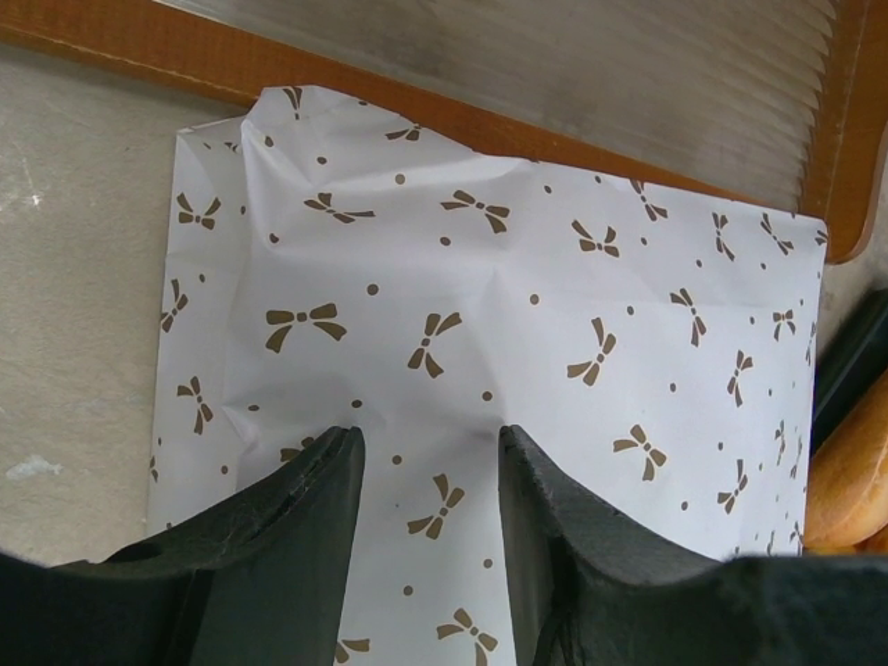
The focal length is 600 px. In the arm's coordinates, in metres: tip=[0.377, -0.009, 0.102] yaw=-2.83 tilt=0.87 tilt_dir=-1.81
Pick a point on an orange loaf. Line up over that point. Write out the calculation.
Orange loaf: pixel (872, 461)
Going straight down, the gripper lands at: (428, 435)
Offset right in the picture ≈ 0.357 m
Offset up in the picture ≈ -0.086 m
Picture right, in the arm's axes = (cos(yaw), sin(yaw)) = (cos(-2.83), sin(-2.83)) = (-0.952, -0.307)
Picture up, in the arm's axes = (-sin(yaw), cos(yaw)) = (0.307, -0.952)
Move = offset right * picture right + offset up * picture up = 0.357 * (-0.952, -0.307) + (-0.086) * (0.307, -0.952) = (-0.366, -0.028) m
Target = tip + move = (0.377, -0.009) + (-0.366, -0.028) = (0.011, -0.037) m
Length of the move = sqrt((-0.366)^2 + (-0.028)^2) = 0.367 m
Lined up before moving (within 0.02 m)? 0.367 >= 0.02, so no
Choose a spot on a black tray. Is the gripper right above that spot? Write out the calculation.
Black tray: pixel (852, 361)
Going straight down, the gripper lands at: (428, 435)
Offset right in the picture ≈ 0.363 m
Offset up in the picture ≈ -0.022 m, ignoring height (the point only appears above the landing spot because of the viewpoint)
Picture right, in the arm's axes = (cos(yaw), sin(yaw)) = (cos(-2.83), sin(-2.83)) = (-0.952, -0.307)
Picture up, in the arm's axes = (-sin(yaw), cos(yaw)) = (0.307, -0.952)
Move = offset right * picture right + offset up * picture up = 0.363 * (-0.952, -0.307) + (-0.022) * (0.307, -0.952) = (-0.352, -0.090) m
Target = tip + move = (0.377, -0.009) + (-0.352, -0.090) = (0.025, -0.099) m
Length of the move = sqrt((-0.352)^2 + (-0.090)^2) = 0.363 m
Lined up (within 0.02 m)? 0.363 >= 0.02, so no
